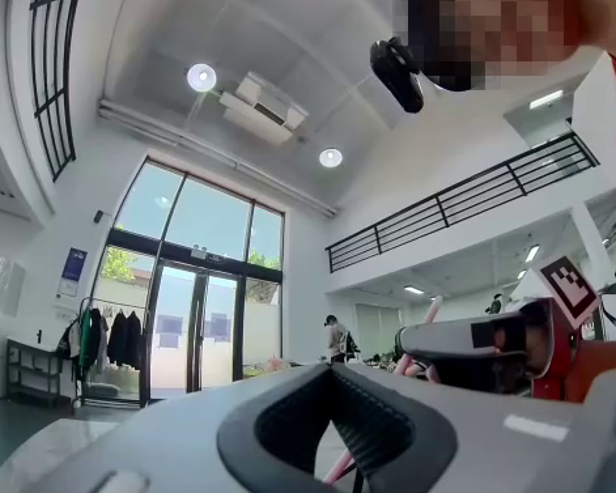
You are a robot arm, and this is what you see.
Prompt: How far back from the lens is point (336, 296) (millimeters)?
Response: 5164 mm

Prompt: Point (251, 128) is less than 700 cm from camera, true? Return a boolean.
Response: true

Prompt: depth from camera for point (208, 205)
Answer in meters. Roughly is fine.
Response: 4.11 m

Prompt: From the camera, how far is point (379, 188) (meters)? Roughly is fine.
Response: 4.70 m

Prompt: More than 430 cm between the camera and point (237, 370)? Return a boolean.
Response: false

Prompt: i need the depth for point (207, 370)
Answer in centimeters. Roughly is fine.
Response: 286 cm

